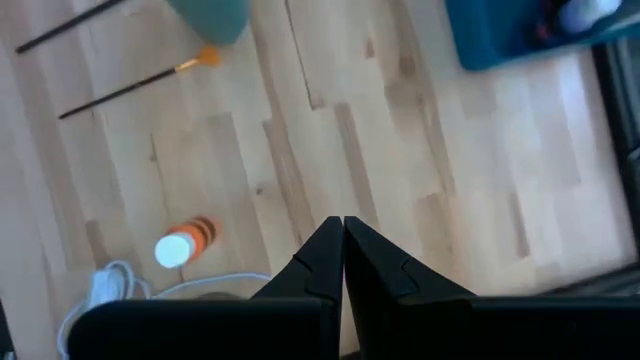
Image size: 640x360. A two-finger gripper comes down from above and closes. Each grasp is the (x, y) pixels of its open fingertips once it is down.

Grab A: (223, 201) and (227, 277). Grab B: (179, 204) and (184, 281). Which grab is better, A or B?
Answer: B

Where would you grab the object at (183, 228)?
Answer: [[170, 217], [202, 265]]

